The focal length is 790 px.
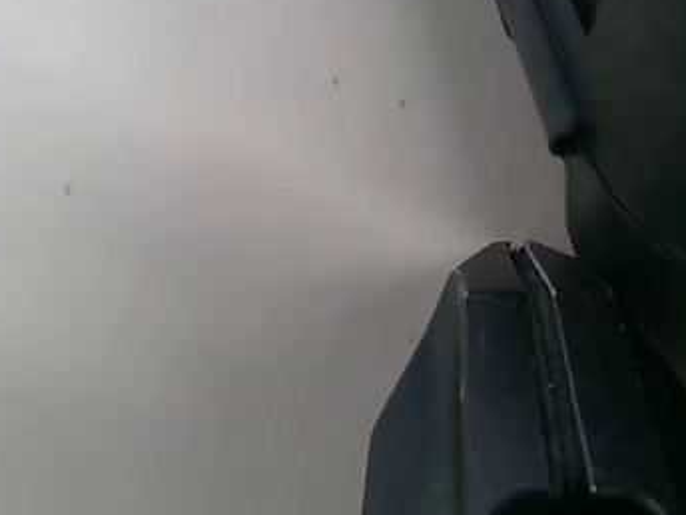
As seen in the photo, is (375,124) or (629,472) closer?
(629,472)

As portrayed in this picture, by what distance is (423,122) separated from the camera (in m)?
0.109

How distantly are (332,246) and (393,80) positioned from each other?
0.026 metres

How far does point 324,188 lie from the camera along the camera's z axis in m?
0.108

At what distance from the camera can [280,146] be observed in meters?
0.111

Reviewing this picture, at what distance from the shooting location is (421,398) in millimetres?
68

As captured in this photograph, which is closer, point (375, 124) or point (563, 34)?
point (563, 34)

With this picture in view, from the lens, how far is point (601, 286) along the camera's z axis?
0.072m

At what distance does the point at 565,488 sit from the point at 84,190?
0.080 m

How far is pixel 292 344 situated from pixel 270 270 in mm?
10

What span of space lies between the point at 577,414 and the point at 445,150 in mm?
53

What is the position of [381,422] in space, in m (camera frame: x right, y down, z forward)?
(0.004, 0.014, 0.070)

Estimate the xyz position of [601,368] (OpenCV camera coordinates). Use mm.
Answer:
(22, 9, 65)

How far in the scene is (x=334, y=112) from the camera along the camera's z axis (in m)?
0.111

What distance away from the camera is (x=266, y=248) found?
10.6 centimetres

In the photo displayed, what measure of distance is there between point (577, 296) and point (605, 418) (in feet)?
0.043

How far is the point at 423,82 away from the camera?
0.363 feet

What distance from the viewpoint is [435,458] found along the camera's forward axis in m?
0.062

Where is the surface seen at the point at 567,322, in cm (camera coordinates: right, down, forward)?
(2.0, 0.6, 6.8)
